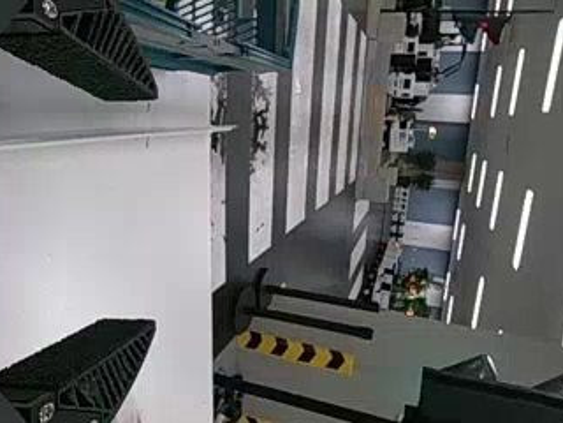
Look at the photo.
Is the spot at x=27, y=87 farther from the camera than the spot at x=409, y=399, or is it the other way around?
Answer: The spot at x=409, y=399.
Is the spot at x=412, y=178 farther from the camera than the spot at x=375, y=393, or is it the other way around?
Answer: The spot at x=412, y=178.
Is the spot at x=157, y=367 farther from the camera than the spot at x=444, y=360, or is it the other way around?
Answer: The spot at x=444, y=360.
